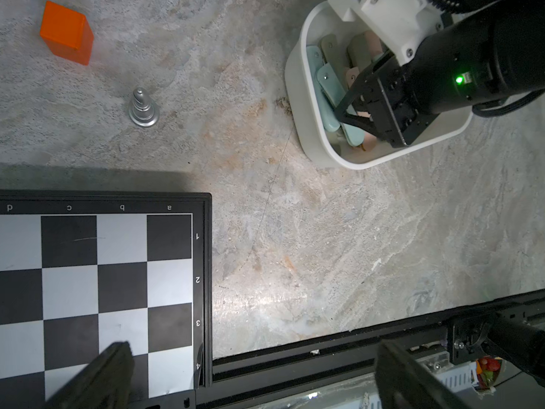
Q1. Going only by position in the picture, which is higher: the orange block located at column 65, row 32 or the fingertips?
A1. the orange block located at column 65, row 32

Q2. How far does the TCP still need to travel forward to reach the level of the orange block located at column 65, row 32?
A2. 18.6 centimeters

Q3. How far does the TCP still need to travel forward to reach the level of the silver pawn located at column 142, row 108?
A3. 17.6 centimeters

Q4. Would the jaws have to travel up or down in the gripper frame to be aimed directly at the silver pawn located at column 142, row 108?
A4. up

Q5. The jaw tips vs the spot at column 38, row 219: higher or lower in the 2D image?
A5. lower

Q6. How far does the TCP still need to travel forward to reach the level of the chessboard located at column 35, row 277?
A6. 9.3 centimeters

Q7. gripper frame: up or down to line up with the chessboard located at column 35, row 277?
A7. down

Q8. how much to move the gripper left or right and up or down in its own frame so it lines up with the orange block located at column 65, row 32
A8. left by 15.4 centimeters, then up by 11.8 centimeters

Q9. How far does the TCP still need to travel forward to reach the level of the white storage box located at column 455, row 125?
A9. 27.0 centimeters

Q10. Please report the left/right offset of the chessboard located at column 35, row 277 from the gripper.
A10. left by 17.0 centimeters

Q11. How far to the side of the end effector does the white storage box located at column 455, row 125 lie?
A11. right by 26.2 centimeters

